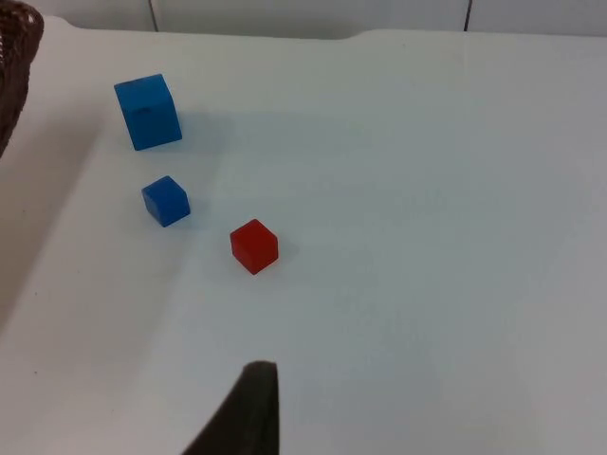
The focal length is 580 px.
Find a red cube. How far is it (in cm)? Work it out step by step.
Location: (254, 247)
Opposite edges: (241, 226), (268, 265)
Size in pixels = sqrt((268 - 241)**2 + (265 - 226)**2) = 47 px
Physical size ~ 4.0 cm
Distance from the camera = focal length * physical size / size in pixels = 580 * 4.0 / 47 = 49.4 cm
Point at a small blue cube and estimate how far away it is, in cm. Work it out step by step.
Location: (167, 201)
Opposite edges: (155, 181), (177, 221)
Size in pixels = sqrt((177 - 155)**2 + (221 - 181)**2) = 46 px
Physical size ~ 4.1 cm
Distance from the camera = focal length * physical size / size in pixels = 580 * 4.1 / 46 = 51.7 cm
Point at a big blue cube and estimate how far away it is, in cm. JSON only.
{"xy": [147, 112], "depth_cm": 56.8}
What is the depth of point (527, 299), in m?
0.462
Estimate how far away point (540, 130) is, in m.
0.596
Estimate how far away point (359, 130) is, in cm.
60.6
